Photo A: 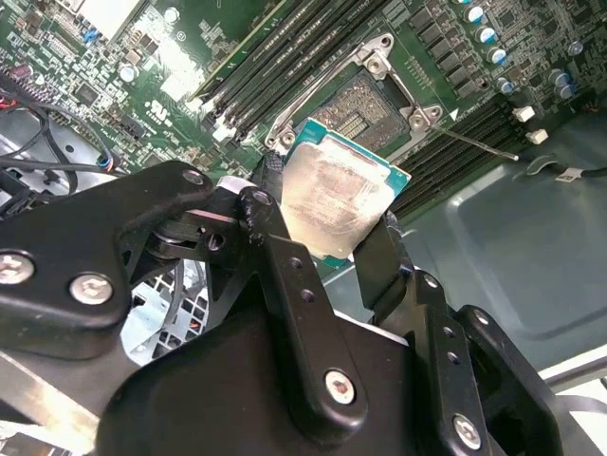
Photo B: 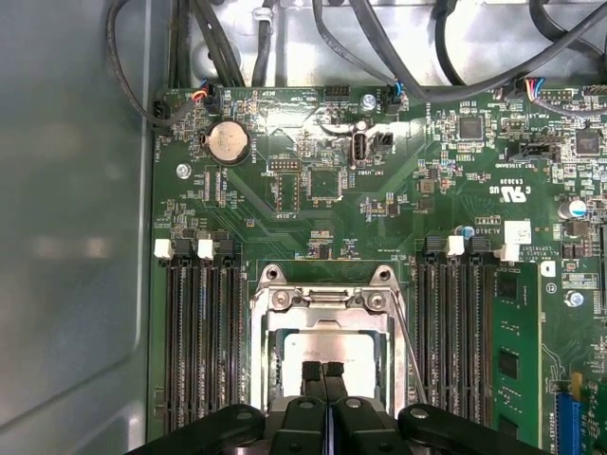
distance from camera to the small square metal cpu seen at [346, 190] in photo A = 140 millimeters.
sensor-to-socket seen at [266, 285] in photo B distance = 187 millimeters.
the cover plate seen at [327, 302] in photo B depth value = 181 millimeters.
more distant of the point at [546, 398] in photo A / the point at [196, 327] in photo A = The point at [196, 327] in photo A.
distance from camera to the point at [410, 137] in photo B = 190 millimeters.
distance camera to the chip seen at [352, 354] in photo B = 177 millimeters.
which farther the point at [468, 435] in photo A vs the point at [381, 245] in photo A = The point at [381, 245] in photo A.
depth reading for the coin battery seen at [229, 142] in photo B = 187 millimeters.
